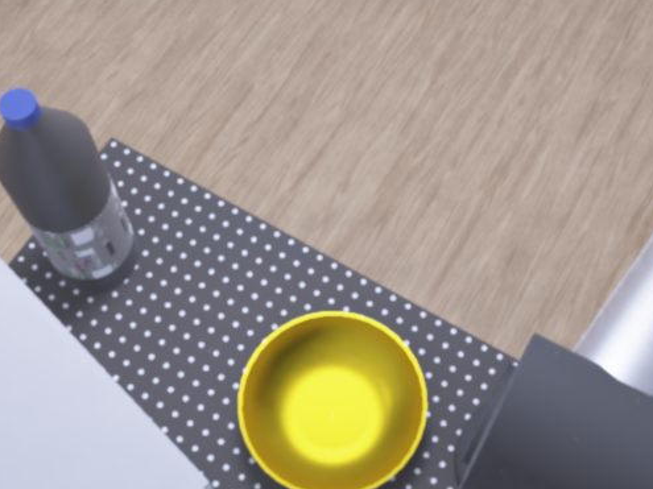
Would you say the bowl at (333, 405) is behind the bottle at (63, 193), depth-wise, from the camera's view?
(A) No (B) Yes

B

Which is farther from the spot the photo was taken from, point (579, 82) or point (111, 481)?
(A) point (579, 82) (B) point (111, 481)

A

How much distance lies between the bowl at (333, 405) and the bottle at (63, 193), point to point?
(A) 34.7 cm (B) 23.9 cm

A

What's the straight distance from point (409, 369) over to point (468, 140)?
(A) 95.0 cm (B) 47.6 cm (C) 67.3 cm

A

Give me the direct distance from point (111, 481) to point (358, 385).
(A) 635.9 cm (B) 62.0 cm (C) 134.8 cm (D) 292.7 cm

B

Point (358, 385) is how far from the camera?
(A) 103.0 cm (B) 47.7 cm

A

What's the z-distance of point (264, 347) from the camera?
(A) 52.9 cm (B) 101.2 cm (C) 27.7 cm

B

